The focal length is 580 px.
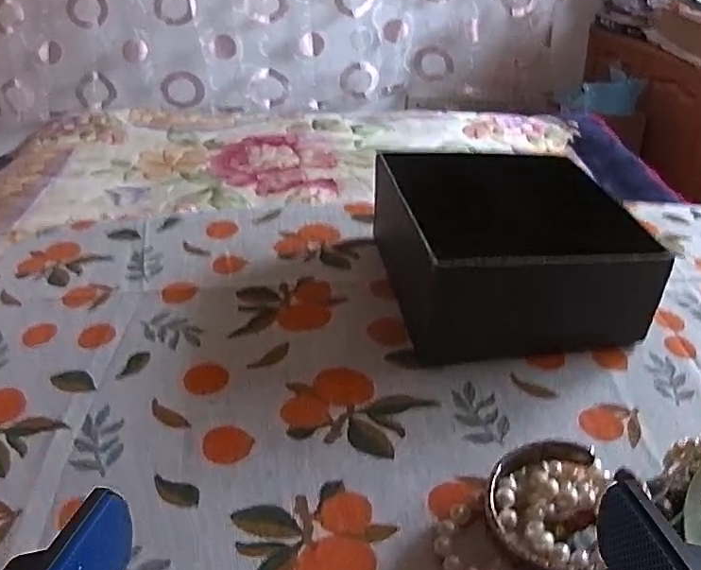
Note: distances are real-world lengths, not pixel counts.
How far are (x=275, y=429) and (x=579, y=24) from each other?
233.9cm

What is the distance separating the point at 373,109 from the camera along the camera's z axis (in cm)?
216.2

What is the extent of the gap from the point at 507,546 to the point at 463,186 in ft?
0.76

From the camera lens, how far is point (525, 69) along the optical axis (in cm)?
210.2

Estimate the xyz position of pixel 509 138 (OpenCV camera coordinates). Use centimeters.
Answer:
(38.1, -35.8, 134.1)

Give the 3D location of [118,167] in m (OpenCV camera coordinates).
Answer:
(-0.475, -0.245, 1.115)

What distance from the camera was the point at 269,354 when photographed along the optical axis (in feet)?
0.90

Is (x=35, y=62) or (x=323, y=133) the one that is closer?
(x=323, y=133)

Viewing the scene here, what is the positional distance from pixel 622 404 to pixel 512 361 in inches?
2.28

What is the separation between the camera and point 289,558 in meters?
0.18

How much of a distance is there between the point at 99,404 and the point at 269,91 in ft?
6.52

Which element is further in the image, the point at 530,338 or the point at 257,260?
the point at 257,260

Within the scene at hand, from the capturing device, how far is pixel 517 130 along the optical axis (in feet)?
4.58

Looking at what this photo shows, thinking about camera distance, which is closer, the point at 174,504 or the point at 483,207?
the point at 174,504

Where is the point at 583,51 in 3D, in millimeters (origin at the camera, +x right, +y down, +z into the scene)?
(934, -963, 2098)

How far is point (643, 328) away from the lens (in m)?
0.28

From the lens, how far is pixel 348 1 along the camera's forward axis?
6.313 feet

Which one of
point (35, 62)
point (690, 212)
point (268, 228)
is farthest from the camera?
point (35, 62)

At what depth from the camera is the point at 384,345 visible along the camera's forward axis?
0.28m

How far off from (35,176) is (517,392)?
3.480 feet

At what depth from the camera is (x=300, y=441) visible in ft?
0.75

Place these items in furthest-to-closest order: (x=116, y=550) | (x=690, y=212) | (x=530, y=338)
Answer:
(x=690, y=212)
(x=530, y=338)
(x=116, y=550)

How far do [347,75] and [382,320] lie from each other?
195.3cm
